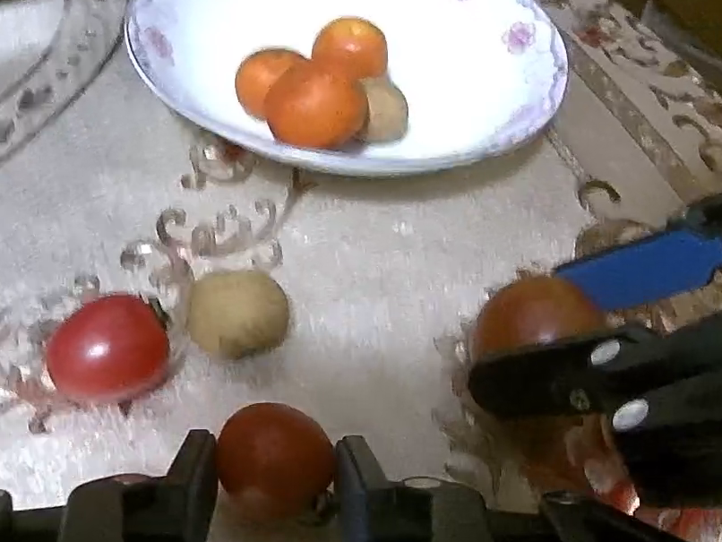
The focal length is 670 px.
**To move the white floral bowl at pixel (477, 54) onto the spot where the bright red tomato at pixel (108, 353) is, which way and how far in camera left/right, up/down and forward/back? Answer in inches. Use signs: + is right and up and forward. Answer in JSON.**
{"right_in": -5.3, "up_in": -4.8, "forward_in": -4.1}

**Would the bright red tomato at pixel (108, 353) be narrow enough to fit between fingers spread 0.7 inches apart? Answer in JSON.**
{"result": false}

